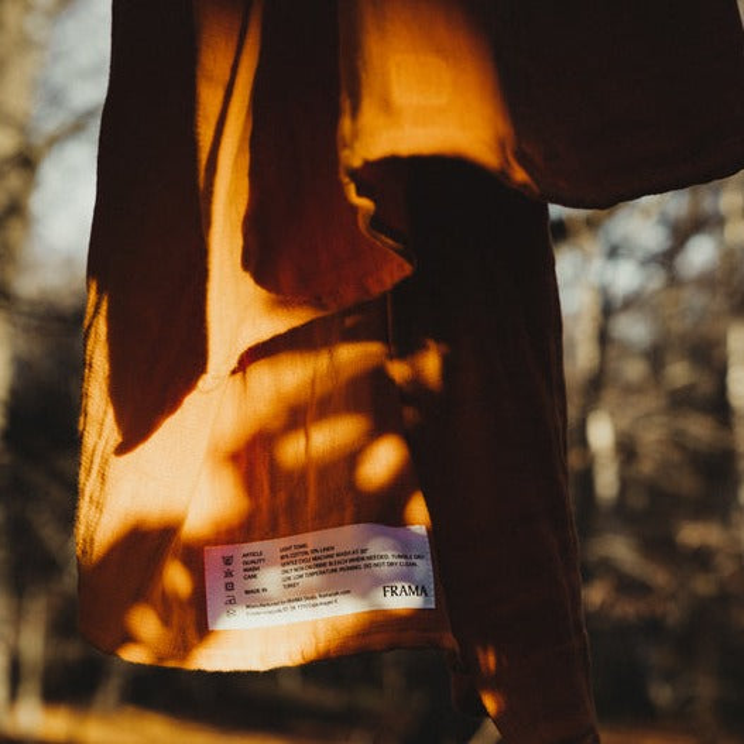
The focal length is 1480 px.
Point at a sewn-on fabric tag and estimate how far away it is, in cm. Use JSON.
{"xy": [318, 575], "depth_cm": 64.7}
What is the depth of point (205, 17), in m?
0.605
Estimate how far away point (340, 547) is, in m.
0.649
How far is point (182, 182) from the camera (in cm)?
63.9
